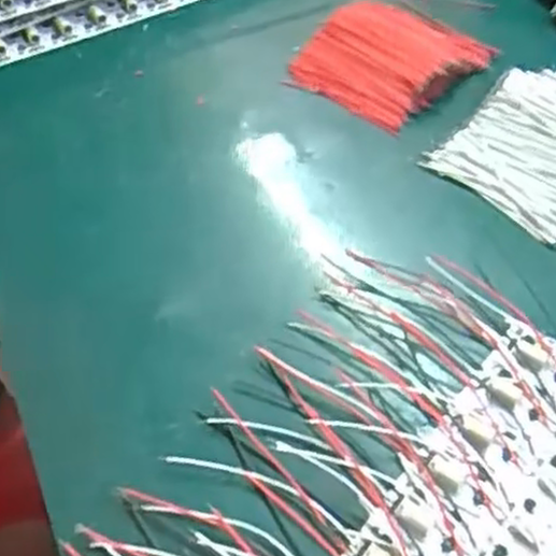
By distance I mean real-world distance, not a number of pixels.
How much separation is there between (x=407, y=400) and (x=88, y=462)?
133mm

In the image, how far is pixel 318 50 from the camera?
19.22 inches

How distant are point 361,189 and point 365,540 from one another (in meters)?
0.184

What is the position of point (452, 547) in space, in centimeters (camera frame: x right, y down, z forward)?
(6.4, 9.9, 31.1)

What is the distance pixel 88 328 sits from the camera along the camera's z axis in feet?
1.249

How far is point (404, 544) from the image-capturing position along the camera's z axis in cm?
31.3

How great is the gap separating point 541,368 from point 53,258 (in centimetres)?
23.6

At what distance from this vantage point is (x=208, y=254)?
0.407 meters

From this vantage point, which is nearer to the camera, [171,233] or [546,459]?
[546,459]

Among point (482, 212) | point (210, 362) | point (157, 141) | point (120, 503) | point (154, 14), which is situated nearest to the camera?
point (120, 503)

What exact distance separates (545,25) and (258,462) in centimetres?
33.4

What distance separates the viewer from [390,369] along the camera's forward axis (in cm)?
36.3

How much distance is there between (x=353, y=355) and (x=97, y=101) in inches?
9.10

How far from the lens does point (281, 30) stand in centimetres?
51.3

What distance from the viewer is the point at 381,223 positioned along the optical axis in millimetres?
416

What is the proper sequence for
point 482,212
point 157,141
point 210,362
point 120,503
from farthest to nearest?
1. point 157,141
2. point 482,212
3. point 210,362
4. point 120,503

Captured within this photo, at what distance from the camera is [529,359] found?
0.357m

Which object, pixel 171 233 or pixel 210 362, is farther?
pixel 171 233

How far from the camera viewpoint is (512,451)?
1.093 ft

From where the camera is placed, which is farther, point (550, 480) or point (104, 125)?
point (104, 125)

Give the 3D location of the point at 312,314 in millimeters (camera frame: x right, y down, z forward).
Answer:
(16, 17, 380)

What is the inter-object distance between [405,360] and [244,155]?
152mm

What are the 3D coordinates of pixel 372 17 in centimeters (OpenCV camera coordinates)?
(5.8, -15.8, 49.0)
